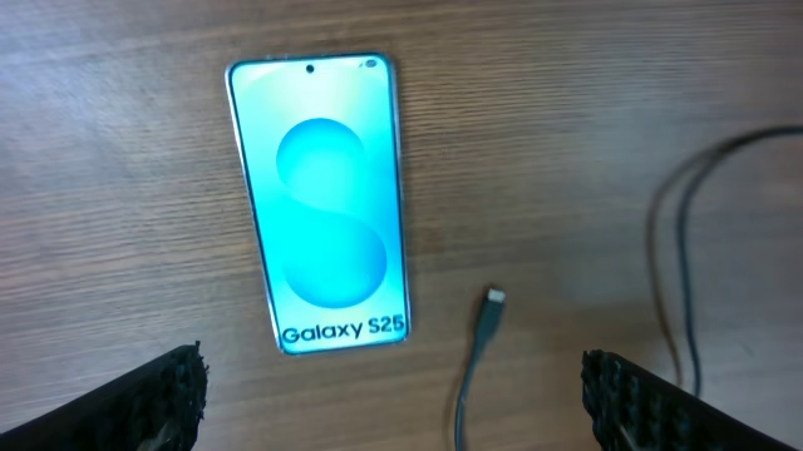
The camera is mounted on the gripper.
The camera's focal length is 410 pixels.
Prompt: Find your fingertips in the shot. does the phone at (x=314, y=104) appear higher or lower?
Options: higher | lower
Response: higher

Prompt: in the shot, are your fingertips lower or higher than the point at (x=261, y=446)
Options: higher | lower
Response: higher

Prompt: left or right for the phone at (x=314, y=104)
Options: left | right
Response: left

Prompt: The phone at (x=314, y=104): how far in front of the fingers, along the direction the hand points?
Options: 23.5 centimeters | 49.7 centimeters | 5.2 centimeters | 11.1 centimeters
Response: 11.1 centimeters

